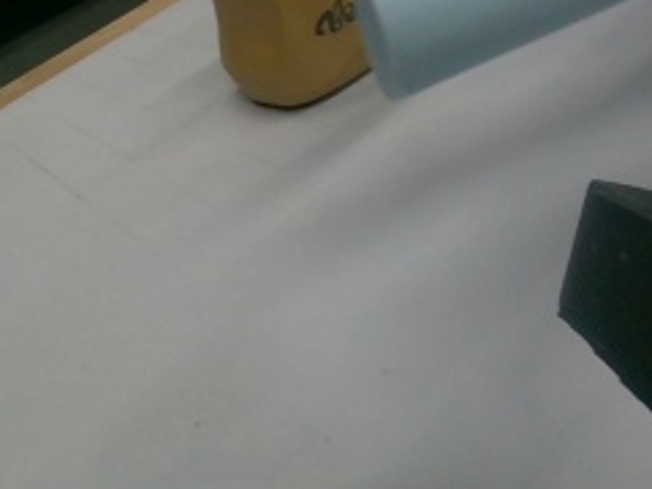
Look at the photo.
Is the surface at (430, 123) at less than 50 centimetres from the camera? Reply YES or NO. YES.
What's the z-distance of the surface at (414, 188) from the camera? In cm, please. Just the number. 21
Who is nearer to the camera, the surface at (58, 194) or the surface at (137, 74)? surface at (58, 194)
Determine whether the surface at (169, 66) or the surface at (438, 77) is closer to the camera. surface at (438, 77)
